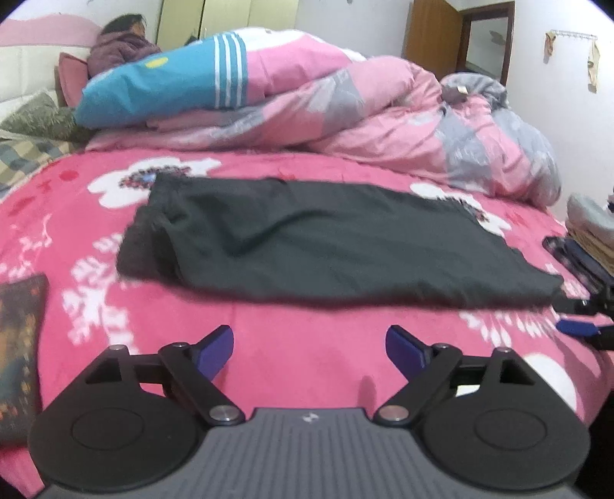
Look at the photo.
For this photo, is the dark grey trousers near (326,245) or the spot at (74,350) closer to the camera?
The spot at (74,350)
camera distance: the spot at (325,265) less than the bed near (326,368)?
No
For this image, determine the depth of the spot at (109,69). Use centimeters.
68.0 centimeters
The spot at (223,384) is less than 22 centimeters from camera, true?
Yes
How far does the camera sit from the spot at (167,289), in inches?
8.2 inches
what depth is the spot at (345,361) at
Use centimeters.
17.8 centimeters
